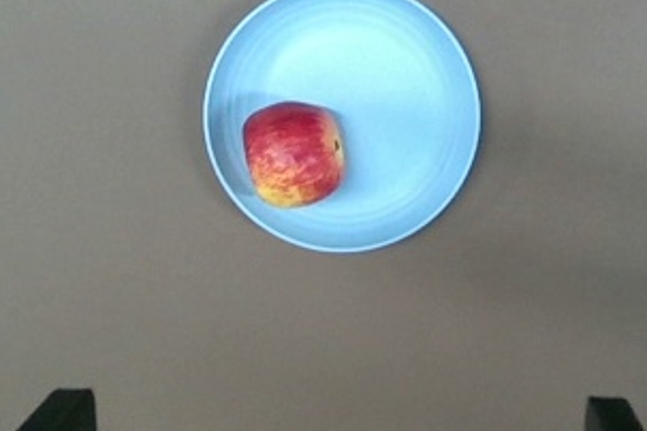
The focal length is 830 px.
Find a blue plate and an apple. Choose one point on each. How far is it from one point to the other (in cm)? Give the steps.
Blue plate: pixel (351, 48), depth ~ 60.7 cm
Apple: pixel (293, 146), depth ~ 55.4 cm
Gap across the image ~ 8.0 cm
Depth gap = 60.7 - 55.4 = 5.3 cm
Distance = sqrt(gap across the image**2 + depth gap**2) = sqrt(8.0**2 + 5.3**2) = 9.6 cm
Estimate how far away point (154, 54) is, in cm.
61.3
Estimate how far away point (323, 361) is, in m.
0.659
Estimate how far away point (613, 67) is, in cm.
62.6
